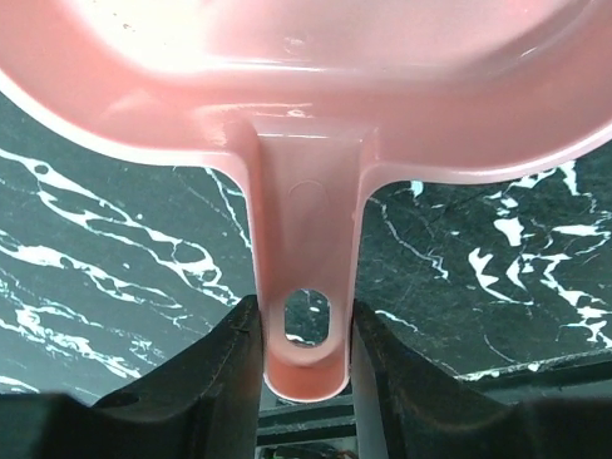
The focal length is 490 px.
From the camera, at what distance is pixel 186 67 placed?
0.394 ft

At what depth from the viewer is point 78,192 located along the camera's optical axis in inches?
7.31

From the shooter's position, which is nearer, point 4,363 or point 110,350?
point 110,350

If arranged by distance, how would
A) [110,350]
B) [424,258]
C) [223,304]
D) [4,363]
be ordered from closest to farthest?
[424,258] < [223,304] < [110,350] < [4,363]

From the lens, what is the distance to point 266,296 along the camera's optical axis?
0.431 feet

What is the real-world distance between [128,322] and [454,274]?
0.175 m

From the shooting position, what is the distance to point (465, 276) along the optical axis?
181 mm

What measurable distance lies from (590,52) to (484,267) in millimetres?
91

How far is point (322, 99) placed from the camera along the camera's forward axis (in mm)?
116

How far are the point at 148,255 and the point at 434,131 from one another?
14.2cm

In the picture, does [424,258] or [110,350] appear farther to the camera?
[110,350]

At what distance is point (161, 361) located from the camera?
11.65 inches

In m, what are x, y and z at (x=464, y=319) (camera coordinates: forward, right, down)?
(0.202, 0.066, 0.037)

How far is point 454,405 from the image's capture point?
2.80 inches

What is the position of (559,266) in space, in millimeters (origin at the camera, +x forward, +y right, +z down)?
(167, 88, 13)

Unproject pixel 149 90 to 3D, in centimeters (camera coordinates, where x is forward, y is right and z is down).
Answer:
(11.8, -3.7, -3.3)

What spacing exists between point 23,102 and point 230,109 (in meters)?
0.042

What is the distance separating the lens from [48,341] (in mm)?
305

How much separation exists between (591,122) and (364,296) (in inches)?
4.86

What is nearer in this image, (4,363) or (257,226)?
(257,226)

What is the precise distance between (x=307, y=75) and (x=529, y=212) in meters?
0.083

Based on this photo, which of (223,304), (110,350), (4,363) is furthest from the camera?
(4,363)

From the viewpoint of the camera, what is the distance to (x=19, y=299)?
26.5cm
